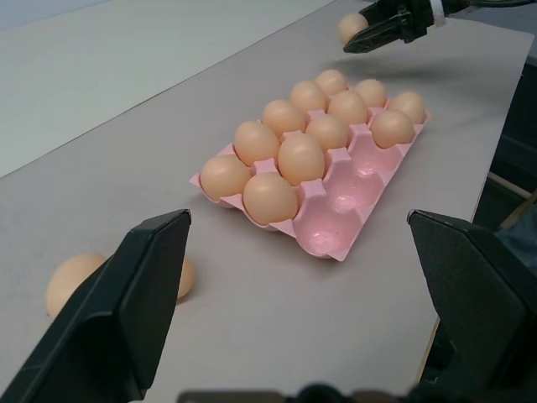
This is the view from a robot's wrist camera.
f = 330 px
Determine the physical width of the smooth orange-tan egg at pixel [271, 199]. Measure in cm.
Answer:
about 3.8 cm
